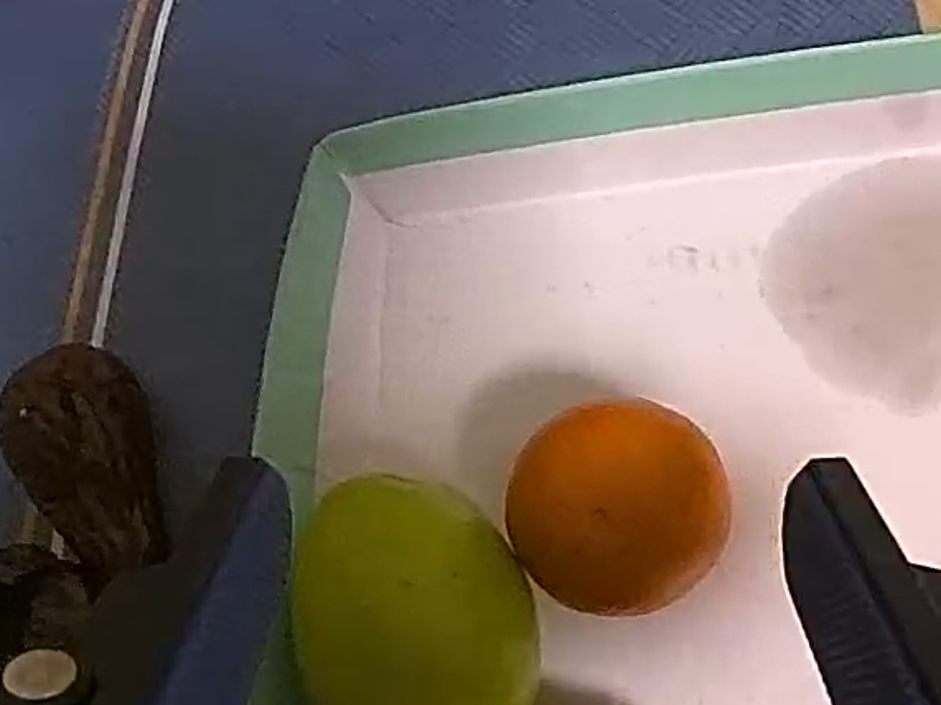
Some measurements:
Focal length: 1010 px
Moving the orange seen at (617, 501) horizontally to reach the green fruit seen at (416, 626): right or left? left
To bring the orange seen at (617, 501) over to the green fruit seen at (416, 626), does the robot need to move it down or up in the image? down
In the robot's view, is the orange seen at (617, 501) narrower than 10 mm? No
